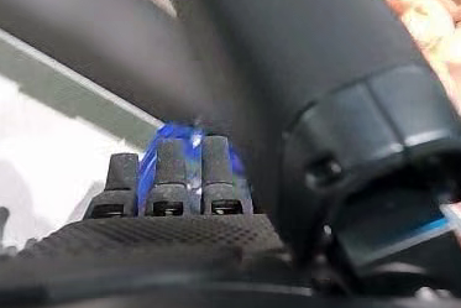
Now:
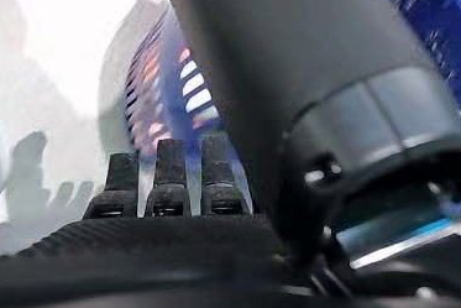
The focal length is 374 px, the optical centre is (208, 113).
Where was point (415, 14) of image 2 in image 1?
hidden
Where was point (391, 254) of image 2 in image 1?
moved
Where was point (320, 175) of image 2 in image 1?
on the gripper
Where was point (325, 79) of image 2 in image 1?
on the gripper
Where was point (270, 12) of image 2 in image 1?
on the gripper
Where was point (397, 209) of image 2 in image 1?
on the gripper
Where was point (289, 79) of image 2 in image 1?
on the gripper
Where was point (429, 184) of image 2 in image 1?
on the gripper
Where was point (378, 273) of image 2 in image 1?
on the gripper
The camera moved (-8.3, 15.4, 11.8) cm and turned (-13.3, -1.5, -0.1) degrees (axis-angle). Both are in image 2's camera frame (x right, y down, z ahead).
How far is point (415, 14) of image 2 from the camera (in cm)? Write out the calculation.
Match in image 1: hidden, so can't triangulate
Depth by eye: about 53.2 cm
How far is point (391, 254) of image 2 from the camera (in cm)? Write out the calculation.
Match in image 1: it moved, so can't triangulate
Depth by eye: about 5.4 cm
